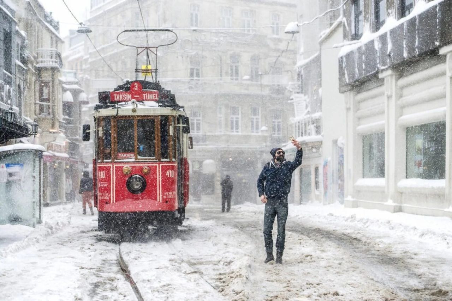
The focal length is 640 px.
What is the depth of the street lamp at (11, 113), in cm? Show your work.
Endpoints: (11, 105), (13, 121)
Actual span ~ 33.6 cm
Apparent span = sqrt((13 - 11)**2 + (121 - 105)**2) = 16 px
Distance from the camera = focal length * actual span / apparent span = 640 * 33.6 / 16 = 1344.0 cm
